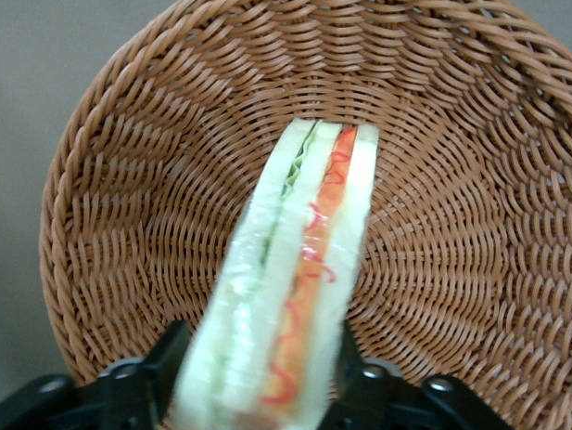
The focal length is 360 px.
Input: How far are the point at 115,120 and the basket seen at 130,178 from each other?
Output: approx. 36 mm
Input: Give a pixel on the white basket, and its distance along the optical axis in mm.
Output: I'd need a view that shows the white basket, and this one doesn't.
